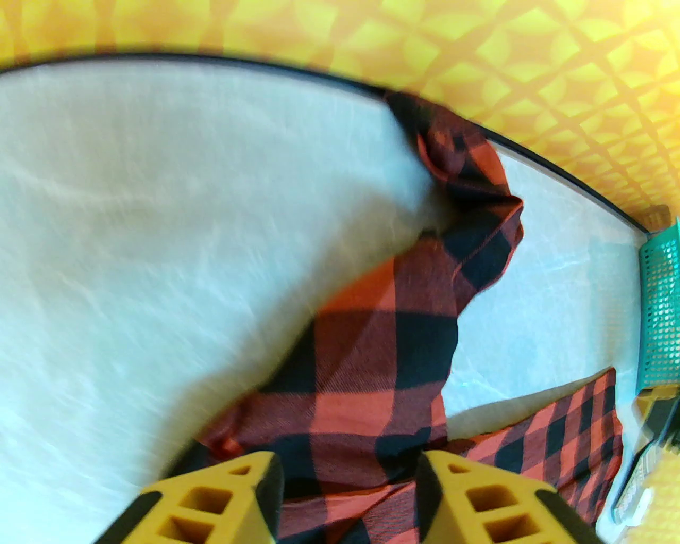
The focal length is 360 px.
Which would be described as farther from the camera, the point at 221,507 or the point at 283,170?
the point at 283,170

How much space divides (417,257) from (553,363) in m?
0.22

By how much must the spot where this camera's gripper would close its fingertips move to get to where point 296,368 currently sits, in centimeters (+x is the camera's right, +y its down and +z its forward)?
(-1.6, -0.4, 7.6)

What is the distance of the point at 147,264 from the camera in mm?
154

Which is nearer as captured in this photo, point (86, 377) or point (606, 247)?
point (86, 377)

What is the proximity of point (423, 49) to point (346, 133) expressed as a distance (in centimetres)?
8.3

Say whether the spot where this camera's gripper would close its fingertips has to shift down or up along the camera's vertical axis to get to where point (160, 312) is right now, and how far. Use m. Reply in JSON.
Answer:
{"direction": "up", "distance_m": 0.031}

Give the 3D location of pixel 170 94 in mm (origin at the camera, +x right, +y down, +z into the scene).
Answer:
(-98, -109, 166)

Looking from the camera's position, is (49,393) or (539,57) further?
(539,57)

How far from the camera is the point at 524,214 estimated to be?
0.951 ft

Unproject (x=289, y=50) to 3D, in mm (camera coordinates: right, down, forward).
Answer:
(-33, -153, 195)

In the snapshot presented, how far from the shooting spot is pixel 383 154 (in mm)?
225

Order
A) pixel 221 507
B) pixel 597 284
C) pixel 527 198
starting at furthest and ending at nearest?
pixel 597 284 > pixel 527 198 > pixel 221 507

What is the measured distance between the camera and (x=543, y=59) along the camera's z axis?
0.601 feet

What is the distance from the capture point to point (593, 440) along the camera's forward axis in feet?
1.07

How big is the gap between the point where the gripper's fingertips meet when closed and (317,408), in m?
0.07

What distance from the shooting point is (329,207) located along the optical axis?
20.2cm

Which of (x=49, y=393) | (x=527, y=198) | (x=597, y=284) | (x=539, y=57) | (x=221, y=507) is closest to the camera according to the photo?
(x=221, y=507)

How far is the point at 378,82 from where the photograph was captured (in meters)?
0.23

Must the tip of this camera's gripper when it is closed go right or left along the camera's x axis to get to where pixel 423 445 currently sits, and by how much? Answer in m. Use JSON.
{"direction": "right", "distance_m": 0.058}

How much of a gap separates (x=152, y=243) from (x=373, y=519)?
19.7 cm

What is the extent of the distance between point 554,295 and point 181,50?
1.228 feet

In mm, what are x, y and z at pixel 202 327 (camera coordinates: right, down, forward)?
(-67, 22, 163)

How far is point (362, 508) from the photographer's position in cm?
17.4

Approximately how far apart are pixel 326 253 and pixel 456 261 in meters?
0.07

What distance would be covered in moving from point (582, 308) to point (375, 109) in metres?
0.31

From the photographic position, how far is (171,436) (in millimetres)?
148
